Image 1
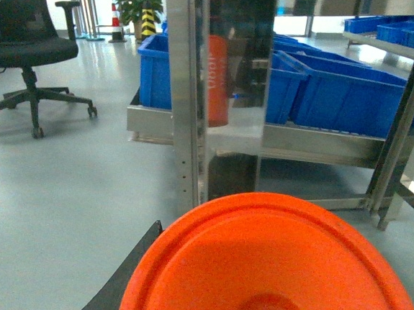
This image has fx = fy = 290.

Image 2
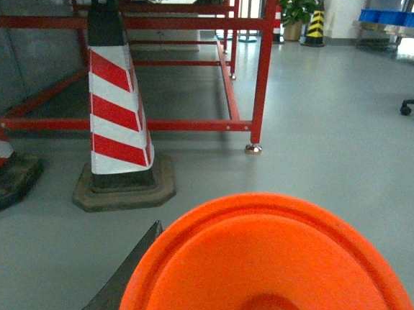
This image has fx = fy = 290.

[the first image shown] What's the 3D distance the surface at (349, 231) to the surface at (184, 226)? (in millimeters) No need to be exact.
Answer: About 41 millimeters, straight-line.
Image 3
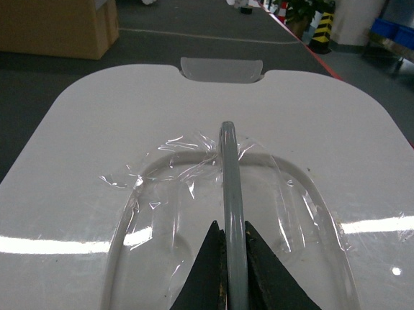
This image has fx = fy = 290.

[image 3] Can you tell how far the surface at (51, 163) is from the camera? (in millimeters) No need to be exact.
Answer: I'd estimate 155 millimeters.
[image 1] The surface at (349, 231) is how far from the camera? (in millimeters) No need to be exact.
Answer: 70 millimeters from the camera.
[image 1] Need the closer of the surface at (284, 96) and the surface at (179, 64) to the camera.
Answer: the surface at (179, 64)
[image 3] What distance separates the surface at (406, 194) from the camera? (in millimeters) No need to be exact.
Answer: 154 millimeters.
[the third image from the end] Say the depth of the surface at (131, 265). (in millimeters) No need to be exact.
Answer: 74 millimeters from the camera.
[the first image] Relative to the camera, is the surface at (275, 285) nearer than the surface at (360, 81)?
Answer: yes
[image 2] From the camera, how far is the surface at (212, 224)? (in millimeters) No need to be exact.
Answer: The depth is 72 millimeters.
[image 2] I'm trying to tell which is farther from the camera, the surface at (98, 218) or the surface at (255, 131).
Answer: The surface at (255, 131) is further.
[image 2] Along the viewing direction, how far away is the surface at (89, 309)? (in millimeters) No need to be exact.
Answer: It's 76 millimeters away.
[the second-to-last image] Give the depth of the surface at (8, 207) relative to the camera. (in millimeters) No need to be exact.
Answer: I'd estimate 984 millimeters.
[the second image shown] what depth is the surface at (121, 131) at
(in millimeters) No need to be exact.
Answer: It's roughly 957 millimeters from the lens.
